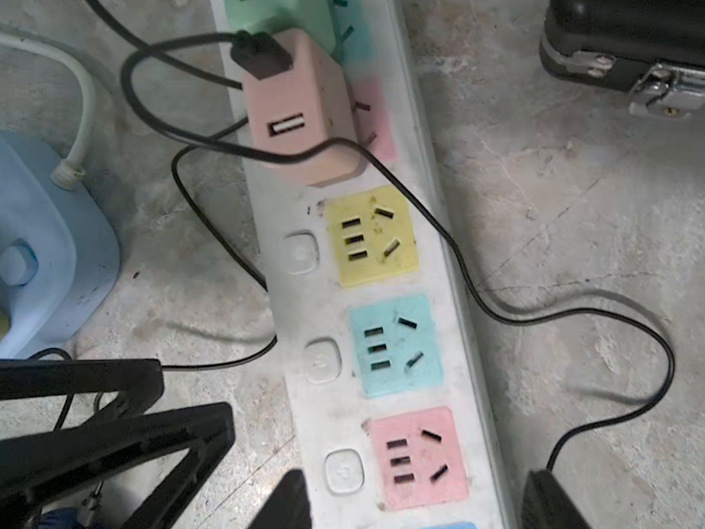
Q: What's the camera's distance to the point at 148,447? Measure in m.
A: 0.154 m
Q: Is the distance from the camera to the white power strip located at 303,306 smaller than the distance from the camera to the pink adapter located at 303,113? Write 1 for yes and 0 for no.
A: 0
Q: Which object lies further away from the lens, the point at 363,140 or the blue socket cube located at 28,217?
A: the blue socket cube located at 28,217
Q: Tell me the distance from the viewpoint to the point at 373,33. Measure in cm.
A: 19.0 cm
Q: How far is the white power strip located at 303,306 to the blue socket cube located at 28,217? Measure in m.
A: 0.139 m
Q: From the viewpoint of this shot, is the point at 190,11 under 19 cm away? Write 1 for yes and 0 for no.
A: 0
